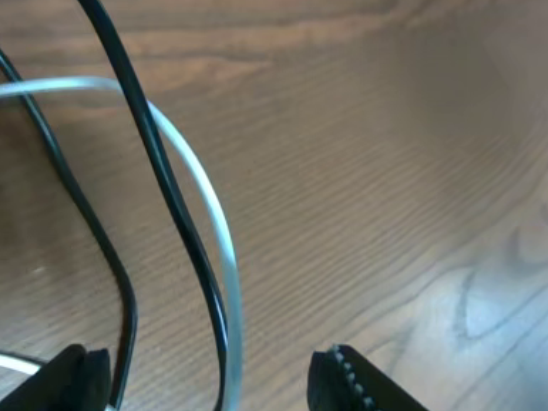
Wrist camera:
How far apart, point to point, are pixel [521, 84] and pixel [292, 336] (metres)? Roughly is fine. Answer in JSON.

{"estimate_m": 0.35}

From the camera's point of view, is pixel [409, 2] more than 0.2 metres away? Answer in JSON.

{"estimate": true}

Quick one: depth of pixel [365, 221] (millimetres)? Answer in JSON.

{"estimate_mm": 293}

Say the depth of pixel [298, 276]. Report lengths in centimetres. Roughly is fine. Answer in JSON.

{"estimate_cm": 25}

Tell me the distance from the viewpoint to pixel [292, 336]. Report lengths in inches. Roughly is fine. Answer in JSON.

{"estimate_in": 10}

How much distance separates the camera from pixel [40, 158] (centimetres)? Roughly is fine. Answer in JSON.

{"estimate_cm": 18}

